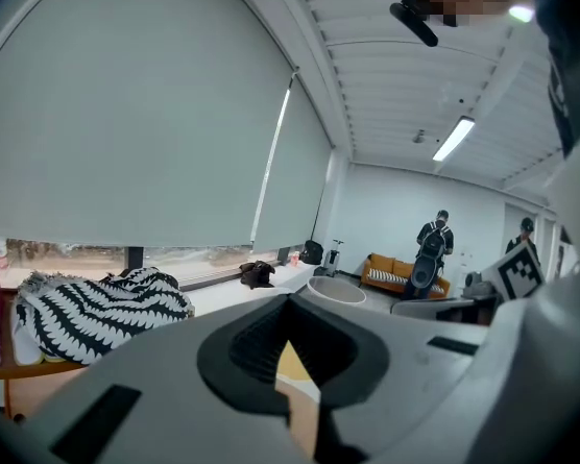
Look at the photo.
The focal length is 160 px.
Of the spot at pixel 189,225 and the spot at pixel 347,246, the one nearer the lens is the spot at pixel 189,225.
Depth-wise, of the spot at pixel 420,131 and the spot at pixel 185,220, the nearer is the spot at pixel 185,220.
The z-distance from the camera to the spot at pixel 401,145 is 249.6 centimetres.
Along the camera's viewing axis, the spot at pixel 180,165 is 65.4 centimetres out.
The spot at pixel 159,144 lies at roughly 52.6 centimetres from the camera.
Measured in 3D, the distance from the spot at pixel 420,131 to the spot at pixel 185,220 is 338.6 centimetres.
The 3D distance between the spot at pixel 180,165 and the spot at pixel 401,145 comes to 360.9 centimetres.
